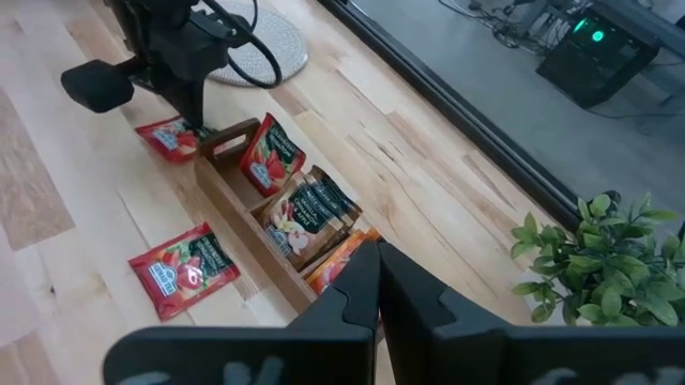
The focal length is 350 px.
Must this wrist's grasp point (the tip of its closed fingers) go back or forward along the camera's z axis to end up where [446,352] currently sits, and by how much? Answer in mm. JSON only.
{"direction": "back", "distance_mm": 57}

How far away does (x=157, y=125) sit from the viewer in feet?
1.30

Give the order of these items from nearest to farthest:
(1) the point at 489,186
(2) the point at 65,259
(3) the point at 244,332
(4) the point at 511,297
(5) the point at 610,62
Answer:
(3) the point at 244,332, (2) the point at 65,259, (4) the point at 511,297, (1) the point at 489,186, (5) the point at 610,62

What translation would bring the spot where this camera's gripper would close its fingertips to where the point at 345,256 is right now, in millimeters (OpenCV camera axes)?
(-10, 35, 195)

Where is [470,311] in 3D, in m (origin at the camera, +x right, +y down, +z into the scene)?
(0.023, 0.022, 0.064)

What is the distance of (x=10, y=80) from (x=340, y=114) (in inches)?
15.10

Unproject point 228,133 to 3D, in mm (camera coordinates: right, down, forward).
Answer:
(-113, -61, 340)

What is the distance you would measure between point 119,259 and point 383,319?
305 millimetres

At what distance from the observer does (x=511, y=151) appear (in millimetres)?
513

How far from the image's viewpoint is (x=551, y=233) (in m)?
0.34

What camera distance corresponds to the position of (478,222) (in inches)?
17.56

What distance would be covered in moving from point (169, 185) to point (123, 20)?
0.514ft

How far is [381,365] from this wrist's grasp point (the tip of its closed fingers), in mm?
249

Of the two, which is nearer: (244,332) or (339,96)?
(244,332)

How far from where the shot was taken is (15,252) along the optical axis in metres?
0.29

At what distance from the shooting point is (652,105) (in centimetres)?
248.1

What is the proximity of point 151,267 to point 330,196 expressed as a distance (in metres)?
0.17

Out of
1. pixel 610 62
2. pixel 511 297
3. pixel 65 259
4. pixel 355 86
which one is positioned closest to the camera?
pixel 65 259

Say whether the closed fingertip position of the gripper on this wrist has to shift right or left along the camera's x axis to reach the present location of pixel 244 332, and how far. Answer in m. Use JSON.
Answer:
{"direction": "left", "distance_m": 0.021}

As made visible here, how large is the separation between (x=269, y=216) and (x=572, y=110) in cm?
267.4

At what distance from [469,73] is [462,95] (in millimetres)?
274

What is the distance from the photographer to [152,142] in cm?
38.0

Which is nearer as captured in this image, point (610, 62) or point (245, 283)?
point (245, 283)

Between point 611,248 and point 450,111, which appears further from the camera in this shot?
point 450,111

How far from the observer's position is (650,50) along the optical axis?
2.03 meters

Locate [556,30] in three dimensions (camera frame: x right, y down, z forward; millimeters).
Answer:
(1564, -1217, 2534)

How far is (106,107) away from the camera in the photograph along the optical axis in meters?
0.32
